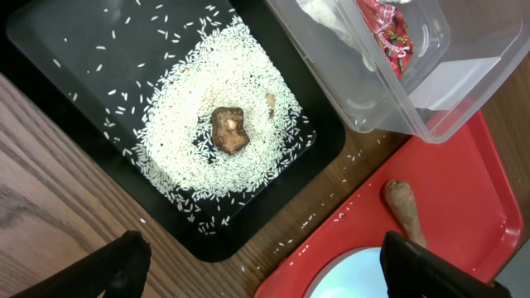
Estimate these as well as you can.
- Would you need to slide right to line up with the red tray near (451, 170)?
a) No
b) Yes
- b)
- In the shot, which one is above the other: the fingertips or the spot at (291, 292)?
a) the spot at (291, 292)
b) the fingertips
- b)
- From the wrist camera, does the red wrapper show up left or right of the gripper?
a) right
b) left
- a)
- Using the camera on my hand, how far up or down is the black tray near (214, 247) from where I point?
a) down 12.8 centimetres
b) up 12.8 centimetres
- a)
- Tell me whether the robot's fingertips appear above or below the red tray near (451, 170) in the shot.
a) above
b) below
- b)
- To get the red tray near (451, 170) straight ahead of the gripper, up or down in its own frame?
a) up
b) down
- b)
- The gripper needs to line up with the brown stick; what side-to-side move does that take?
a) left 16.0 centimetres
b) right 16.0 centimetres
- b)
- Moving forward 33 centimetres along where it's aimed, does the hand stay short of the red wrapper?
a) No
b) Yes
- a)
